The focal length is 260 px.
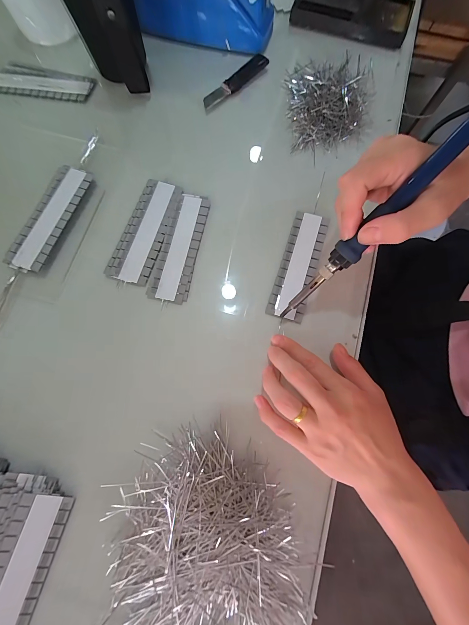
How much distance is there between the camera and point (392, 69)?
350 millimetres

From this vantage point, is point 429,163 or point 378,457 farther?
point 378,457

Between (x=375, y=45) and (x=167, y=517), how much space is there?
61.4 centimetres

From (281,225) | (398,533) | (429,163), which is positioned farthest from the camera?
(281,225)

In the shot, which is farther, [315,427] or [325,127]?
[325,127]

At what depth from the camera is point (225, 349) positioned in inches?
10.76

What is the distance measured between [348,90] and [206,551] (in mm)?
523

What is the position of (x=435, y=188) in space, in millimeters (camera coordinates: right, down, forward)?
(144, -89, 186)

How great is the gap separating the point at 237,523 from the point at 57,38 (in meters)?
0.62

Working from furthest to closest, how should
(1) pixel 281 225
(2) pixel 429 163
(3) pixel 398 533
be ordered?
(1) pixel 281 225
(3) pixel 398 533
(2) pixel 429 163

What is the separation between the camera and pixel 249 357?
27.1 centimetres

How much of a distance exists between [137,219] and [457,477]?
47.8cm

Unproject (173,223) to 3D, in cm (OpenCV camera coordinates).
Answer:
(-6.9, -10.1, 29.5)

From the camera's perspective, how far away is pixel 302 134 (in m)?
0.32

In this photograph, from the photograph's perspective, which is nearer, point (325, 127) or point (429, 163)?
point (429, 163)

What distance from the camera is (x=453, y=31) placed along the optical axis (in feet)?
2.65

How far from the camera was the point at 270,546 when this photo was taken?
0.696 ft

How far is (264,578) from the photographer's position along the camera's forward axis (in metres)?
0.21

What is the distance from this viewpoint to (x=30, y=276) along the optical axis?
0.27 m

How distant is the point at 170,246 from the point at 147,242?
0.086ft

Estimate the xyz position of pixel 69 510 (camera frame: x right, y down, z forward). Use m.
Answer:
(-0.143, 0.171, 0.225)

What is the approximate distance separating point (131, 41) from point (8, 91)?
185 mm

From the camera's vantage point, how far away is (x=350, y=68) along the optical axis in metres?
0.35
